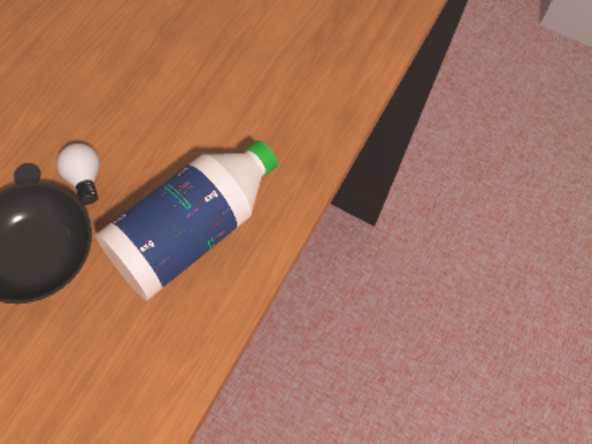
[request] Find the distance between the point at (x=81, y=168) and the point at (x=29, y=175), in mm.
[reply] 63 millimetres.
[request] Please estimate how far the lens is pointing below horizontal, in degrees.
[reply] 66 deg.
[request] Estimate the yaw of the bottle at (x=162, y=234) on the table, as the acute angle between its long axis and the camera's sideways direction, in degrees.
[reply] 43 deg.
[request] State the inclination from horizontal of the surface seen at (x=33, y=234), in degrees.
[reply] 0 deg.
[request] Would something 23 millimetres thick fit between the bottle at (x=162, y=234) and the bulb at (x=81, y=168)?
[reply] Yes.
